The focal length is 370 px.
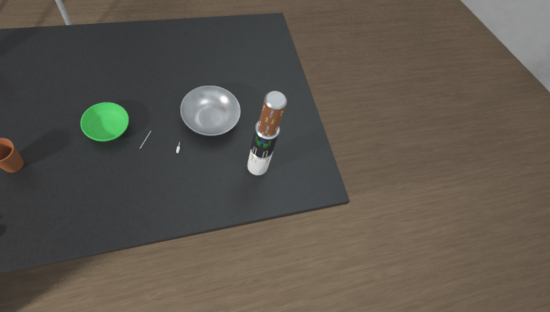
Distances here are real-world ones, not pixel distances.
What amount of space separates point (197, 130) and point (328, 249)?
106.2 cm

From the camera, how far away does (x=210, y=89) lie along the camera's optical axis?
125.6 centimetres

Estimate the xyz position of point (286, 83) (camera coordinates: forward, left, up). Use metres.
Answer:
(1.375, -0.041, 0.271)

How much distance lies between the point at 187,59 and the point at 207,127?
300 millimetres

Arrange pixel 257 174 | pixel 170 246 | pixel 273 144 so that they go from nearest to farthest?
pixel 273 144 < pixel 257 174 < pixel 170 246

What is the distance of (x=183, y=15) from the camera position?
2491 millimetres

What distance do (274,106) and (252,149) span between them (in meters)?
0.237

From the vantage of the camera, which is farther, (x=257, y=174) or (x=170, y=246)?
(x=170, y=246)

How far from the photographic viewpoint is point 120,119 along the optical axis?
1.185 meters

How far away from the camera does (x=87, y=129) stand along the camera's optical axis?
1141mm

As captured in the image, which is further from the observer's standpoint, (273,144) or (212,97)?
(212,97)

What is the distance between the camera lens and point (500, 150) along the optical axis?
241.3 centimetres

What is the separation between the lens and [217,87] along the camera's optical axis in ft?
4.108

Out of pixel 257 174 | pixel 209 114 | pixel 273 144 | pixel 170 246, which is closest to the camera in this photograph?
pixel 273 144

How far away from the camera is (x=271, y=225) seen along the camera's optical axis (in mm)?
1929

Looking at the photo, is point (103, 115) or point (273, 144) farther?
point (103, 115)

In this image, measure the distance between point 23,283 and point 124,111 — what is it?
1.054m

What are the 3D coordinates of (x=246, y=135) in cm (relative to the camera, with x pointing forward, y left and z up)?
(124.5, 9.9, 6.9)

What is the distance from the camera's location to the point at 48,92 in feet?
3.924

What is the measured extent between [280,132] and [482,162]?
5.543ft

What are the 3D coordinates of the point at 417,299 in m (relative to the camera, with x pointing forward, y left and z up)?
(1.880, -0.727, -0.734)

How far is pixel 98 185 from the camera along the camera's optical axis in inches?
42.75

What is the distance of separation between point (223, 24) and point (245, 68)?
23.1 cm
